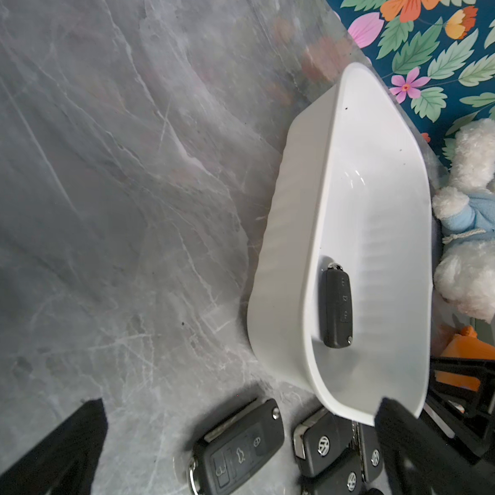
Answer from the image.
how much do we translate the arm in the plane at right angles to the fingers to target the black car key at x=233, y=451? Left 0.8 cm; down 8.3 cm
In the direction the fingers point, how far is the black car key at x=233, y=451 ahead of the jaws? 3.7 cm
